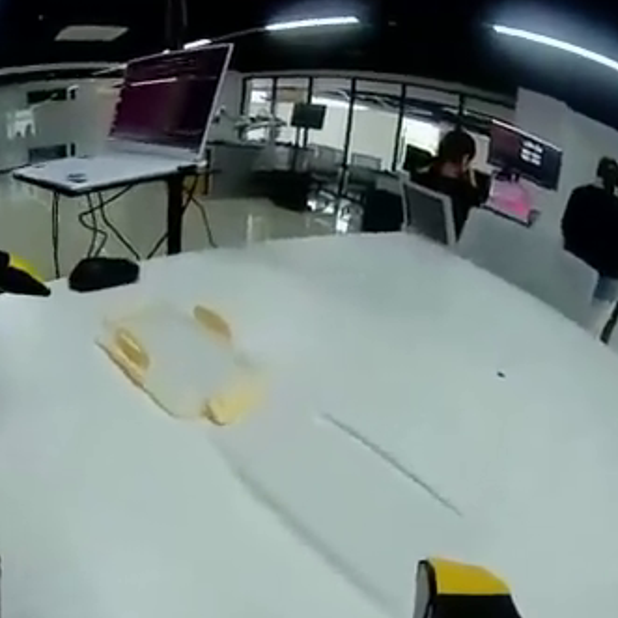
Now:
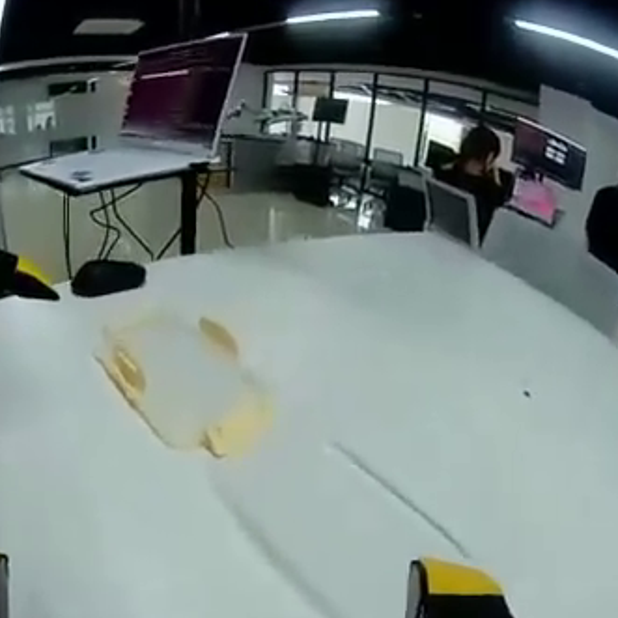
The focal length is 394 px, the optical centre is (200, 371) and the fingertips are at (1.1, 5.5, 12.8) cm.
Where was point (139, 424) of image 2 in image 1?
[143, 399]
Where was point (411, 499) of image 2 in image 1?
[404, 465]
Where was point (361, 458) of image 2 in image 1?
[352, 427]
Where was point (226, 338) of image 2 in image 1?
[220, 325]
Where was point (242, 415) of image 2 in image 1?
[239, 390]
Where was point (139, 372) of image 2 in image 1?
[143, 352]
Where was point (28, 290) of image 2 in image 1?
[20, 287]
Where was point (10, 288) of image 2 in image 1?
[1, 285]
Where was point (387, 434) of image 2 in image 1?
[375, 408]
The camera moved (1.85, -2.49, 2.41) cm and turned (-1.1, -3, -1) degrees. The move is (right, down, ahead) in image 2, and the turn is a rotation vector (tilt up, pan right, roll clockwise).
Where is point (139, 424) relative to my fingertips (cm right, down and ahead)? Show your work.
Match in image 1: (143, 399)
Lens distortion: small
Without the rotation = (143, 399) rotated by (1.1, 3, 1) degrees = (164, 390)
Parallax in y = 390 - 424 = -34 px
Pixels from centre = 390 - 371 = 19 px
Depth = (focal length · move down - pixels from centre · move ahead) / parallax = (394 · (-2.49) - 19 · 2.41) / (-34) = (-981.06 - 45.79) / (-34) = -1026.85 / (-34) = 30.2 cm
Right of the camera ≈ -4.8 cm
Down from the camera ≈ 4.2 cm
From the fingertips = (right, down, depth) - fingertips = (-4.8, 4.2, 30.2) - (1.1, 5.5, 12.8) = (-5.9, -1.3, 17.4) cm
Would closing now pinch that exact spot? no
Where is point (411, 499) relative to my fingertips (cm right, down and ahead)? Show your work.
Match in image 1: (404, 465)
Lens distortion: too large to triangulate
Depth by eye ≈ 25.3 cm
Right of the camera ≈ 15.8 cm
Down from the camera ≈ 9.6 cm
From the fingertips = (right, down, depth) - fingertips = (15.8, 9.6, 25.3) - (1.1, 5.5, 12.8) = (14.7, 4.1, 12.5) cm
Would closing now pinch that exact spot? no
